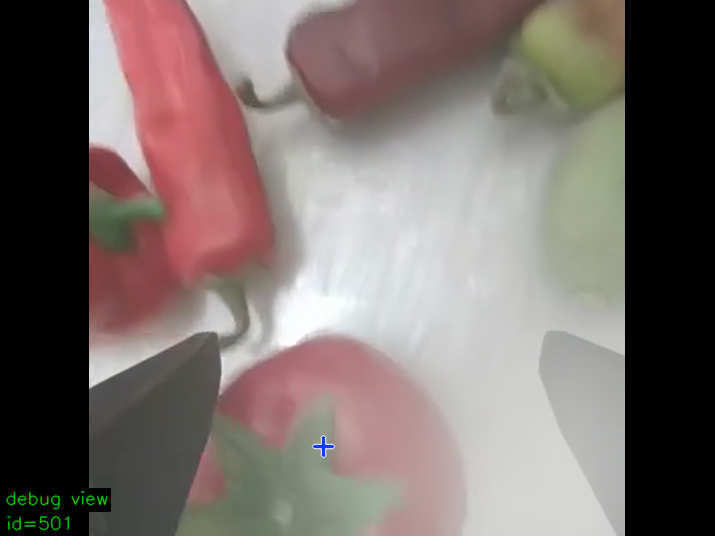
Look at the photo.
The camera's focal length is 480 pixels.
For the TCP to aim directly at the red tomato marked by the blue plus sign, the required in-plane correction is 13 mm left and 13 mm down.
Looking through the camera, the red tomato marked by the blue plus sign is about 101 mm away.
